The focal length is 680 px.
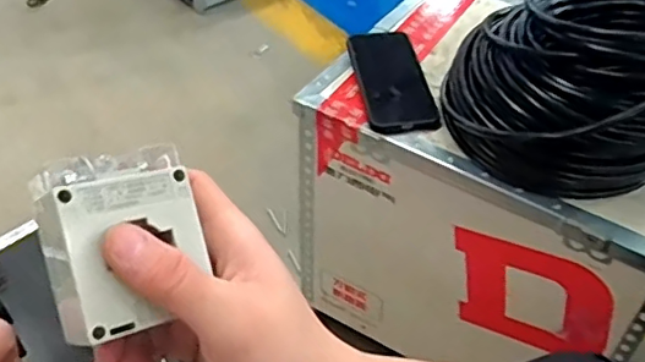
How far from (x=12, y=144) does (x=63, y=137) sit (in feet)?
0.31

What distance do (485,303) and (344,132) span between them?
267 mm

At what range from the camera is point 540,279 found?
725 millimetres

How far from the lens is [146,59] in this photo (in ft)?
5.26

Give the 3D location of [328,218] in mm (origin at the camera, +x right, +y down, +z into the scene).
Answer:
(9, 48, 871)

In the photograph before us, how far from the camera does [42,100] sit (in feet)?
4.93

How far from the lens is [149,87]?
1.53 meters

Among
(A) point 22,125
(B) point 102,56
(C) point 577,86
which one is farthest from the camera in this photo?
(B) point 102,56

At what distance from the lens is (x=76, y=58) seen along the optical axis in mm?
1610

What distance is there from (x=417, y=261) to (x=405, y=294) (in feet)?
0.24

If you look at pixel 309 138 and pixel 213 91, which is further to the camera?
pixel 213 91

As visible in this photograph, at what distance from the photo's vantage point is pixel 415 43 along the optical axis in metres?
0.86

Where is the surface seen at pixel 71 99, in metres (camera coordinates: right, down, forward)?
(-0.536, -0.174, 1.504)

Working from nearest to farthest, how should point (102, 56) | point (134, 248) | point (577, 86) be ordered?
point (134, 248), point (577, 86), point (102, 56)

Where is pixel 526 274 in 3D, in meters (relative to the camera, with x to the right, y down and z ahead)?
(0.225, 0.103, 0.732)

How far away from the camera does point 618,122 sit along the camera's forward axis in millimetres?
599

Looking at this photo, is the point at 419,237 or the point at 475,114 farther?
the point at 419,237

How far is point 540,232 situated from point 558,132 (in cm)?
11.7

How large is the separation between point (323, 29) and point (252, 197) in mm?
665

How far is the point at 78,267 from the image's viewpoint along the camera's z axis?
0.29m

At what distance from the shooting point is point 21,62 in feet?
5.25

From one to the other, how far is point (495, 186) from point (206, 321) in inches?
18.13

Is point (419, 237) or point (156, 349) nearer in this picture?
point (156, 349)
